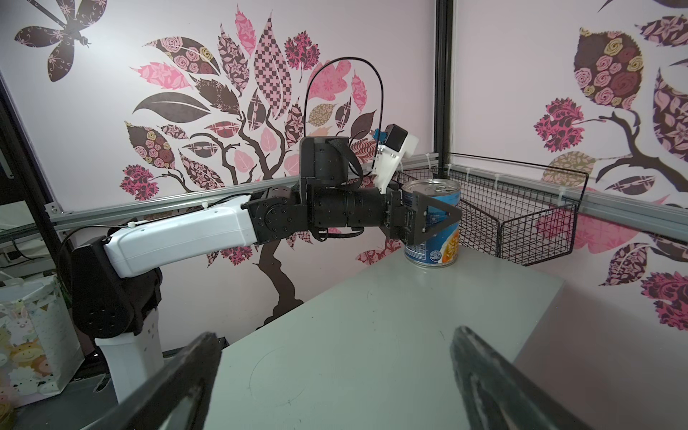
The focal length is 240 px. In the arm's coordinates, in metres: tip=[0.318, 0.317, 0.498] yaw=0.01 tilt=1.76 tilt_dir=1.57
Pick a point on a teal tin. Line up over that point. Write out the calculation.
Teal tin: at (435, 253)
Going straight down, the gripper lands: below the image
Offset right in the image ≈ 0.151 m
Offset up in the image ≈ 0.248 m
Image right, in the arm's axes = (cos(yaw), sin(yaw)) = (cos(0.01), sin(0.01)) = (1.000, 0.010)
Image up, in the arm's axes = (-sin(yaw), cos(yaw)) = (-0.010, 1.000)
Move = offset right × image right + offset up × image up = 0.151 × (1.000, 0.010) + 0.248 × (-0.010, 1.000) = (0.149, 0.250) m
New position = tip + move = (0.318, 0.317) + (0.149, 0.250) = (0.467, 0.567) m
Distance to move = √(0.149² + 0.250²) = 0.291 m
Lined up to begin with (within 0.02 m)? 0.291 ≥ 0.02, so no
